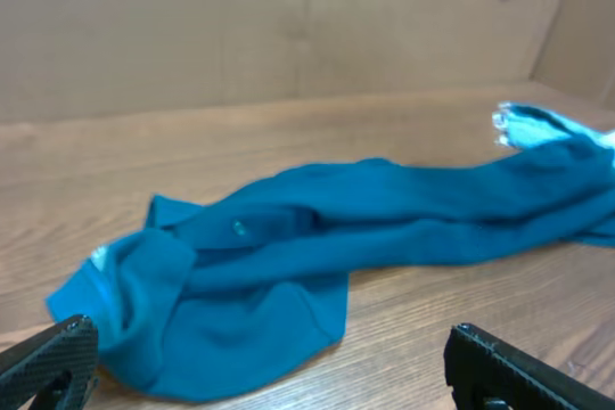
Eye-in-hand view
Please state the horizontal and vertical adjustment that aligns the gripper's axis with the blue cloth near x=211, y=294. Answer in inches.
The gripper should go 2.1 inches to the left and 5.3 inches down.
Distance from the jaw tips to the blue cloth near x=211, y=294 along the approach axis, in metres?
I'd say 0.179 metres.
